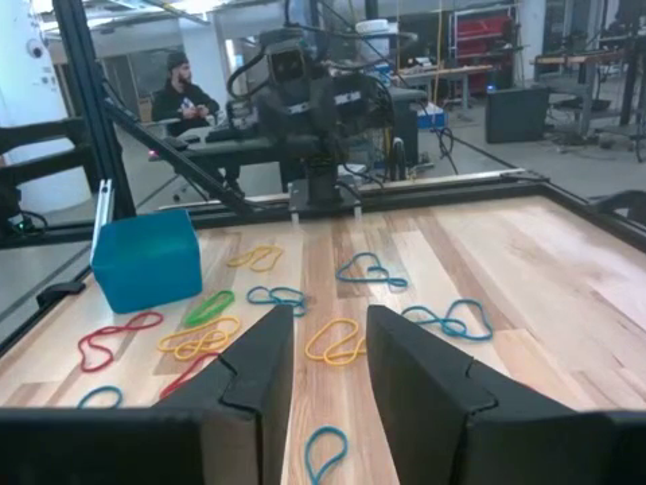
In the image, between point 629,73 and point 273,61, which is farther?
point 629,73

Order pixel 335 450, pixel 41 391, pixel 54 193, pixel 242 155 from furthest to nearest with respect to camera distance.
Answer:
pixel 54 193, pixel 242 155, pixel 41 391, pixel 335 450

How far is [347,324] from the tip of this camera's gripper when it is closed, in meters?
0.344

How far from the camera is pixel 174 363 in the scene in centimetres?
40.8

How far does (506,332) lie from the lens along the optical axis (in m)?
0.414

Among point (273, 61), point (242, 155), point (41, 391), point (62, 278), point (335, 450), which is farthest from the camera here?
point (242, 155)

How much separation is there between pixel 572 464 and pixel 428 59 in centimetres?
437.2

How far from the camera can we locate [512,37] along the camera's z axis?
3.913 m

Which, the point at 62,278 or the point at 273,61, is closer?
the point at 273,61

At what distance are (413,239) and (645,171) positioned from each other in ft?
11.806

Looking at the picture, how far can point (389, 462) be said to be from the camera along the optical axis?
0.290 meters

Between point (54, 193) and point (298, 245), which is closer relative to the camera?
point (298, 245)

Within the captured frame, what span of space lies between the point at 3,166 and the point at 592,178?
366.4cm

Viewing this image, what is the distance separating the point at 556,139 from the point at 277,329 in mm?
4705

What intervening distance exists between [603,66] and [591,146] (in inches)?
26.11

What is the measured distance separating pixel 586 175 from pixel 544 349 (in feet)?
11.708

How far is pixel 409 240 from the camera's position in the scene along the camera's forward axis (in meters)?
0.633

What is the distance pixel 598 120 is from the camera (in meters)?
4.007

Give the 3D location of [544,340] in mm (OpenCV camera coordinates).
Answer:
(194, 86, 397)

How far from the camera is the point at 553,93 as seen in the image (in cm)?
400.6

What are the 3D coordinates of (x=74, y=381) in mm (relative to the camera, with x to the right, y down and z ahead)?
(-234, 131, 390)

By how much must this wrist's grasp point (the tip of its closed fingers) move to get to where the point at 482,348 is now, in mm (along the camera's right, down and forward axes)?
(137, 74, 284)

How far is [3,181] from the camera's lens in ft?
2.398

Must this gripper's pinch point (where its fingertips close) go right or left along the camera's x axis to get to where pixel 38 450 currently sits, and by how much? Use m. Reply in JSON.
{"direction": "left", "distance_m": 0.026}

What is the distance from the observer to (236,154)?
3.870 ft

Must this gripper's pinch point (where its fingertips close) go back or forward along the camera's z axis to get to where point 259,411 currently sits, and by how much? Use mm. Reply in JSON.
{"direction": "back", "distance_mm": 52}

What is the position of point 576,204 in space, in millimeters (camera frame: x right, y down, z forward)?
(373, -57, 671)
